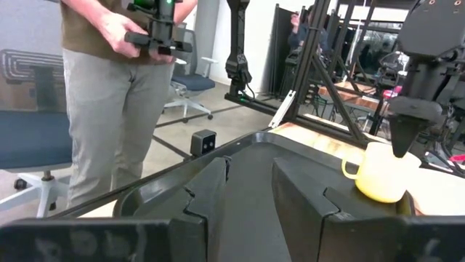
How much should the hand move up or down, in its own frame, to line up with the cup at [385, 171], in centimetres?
Down: 15 centimetres

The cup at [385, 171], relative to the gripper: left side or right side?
Right

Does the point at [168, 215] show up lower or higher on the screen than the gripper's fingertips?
Lower

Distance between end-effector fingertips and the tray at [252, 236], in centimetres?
23 centimetres

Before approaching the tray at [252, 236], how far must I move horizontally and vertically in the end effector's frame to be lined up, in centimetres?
Right: 2 centimetres, down: 18 centimetres

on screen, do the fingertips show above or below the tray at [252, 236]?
Above

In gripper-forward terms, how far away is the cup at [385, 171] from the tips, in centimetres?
26 centimetres

